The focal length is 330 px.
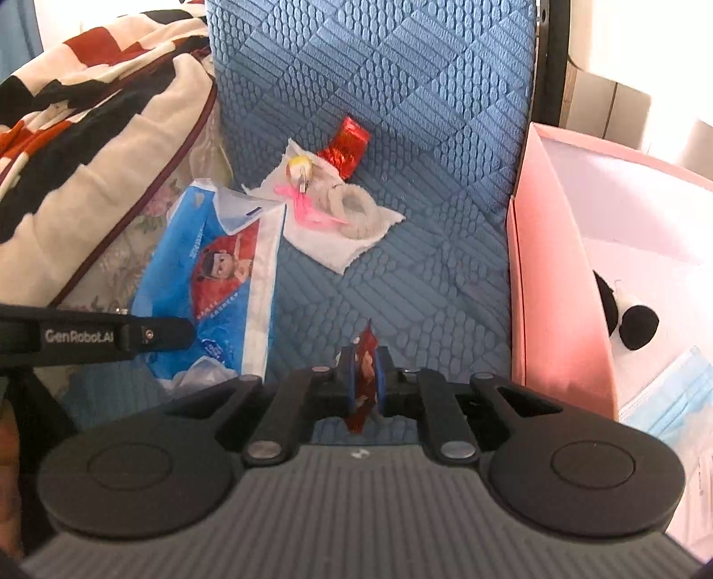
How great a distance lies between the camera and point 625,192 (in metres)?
0.250

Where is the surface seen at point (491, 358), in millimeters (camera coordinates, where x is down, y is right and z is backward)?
(66, 105, -250)

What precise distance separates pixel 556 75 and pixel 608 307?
0.206 m

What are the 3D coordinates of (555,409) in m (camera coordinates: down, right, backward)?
(0.033, 0.048, -0.068)

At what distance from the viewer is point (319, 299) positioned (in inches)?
12.16

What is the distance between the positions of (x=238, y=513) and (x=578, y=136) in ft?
1.089

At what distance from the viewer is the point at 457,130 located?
298 mm

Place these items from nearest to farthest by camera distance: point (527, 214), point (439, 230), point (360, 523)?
1. point (360, 523)
2. point (527, 214)
3. point (439, 230)

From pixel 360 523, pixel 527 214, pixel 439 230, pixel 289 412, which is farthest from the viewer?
pixel 439 230

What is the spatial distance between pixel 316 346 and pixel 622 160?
33.8 centimetres

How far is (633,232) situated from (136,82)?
61.8 cm

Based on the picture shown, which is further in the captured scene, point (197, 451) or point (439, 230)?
point (439, 230)

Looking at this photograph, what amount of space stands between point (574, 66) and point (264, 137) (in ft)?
1.137

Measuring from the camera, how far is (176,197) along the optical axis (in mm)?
343

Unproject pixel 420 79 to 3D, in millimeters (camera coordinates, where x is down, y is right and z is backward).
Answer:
(-190, 56, -275)

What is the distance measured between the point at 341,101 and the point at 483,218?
0.193m

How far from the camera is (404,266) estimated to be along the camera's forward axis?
12.64 inches

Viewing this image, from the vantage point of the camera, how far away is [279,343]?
28.2cm

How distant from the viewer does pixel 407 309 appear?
29.3 cm

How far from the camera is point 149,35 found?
0.378 m

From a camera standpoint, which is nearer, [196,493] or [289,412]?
[196,493]

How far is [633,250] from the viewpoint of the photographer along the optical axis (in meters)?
0.279
